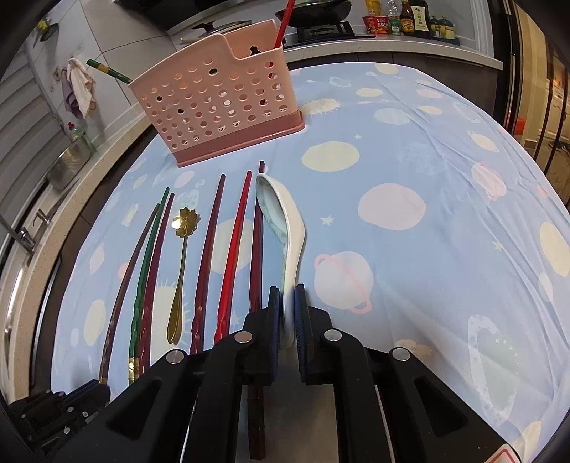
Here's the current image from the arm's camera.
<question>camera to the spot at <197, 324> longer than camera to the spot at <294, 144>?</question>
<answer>No.</answer>
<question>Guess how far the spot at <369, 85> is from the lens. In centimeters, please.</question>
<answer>Maybe 29.5 centimetres.</answer>
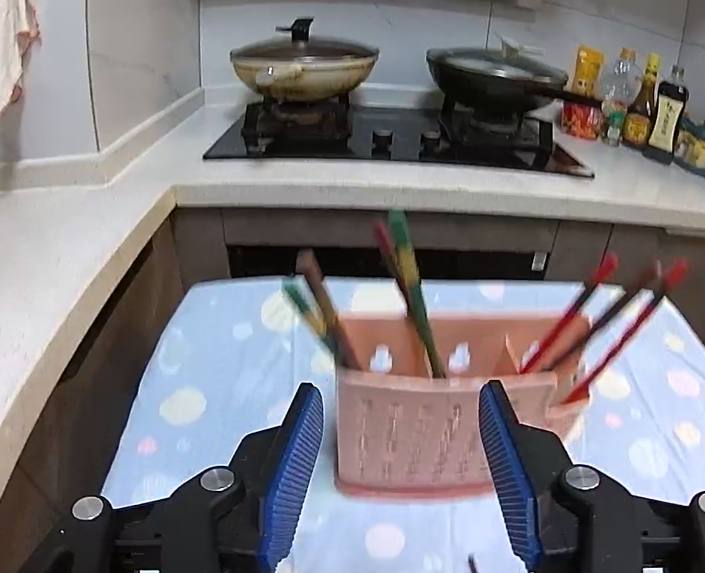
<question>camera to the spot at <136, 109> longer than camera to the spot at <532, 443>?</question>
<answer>Yes.</answer>
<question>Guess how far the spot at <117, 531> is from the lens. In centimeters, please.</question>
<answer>Maybe 7.1 centimetres.</answer>
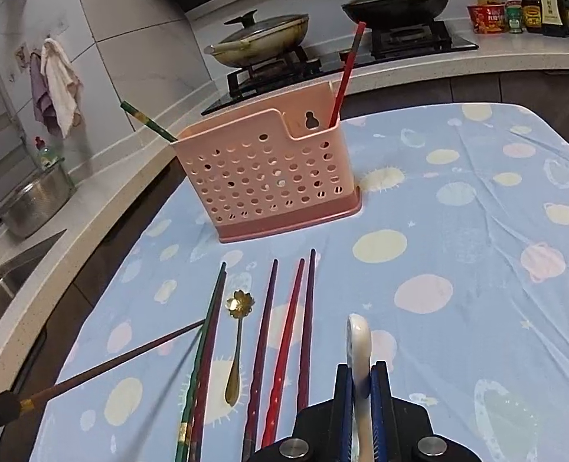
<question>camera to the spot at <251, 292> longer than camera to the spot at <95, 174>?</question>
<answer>No.</answer>
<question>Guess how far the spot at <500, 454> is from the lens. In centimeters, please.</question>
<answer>Maybe 15.3 centimetres.</answer>
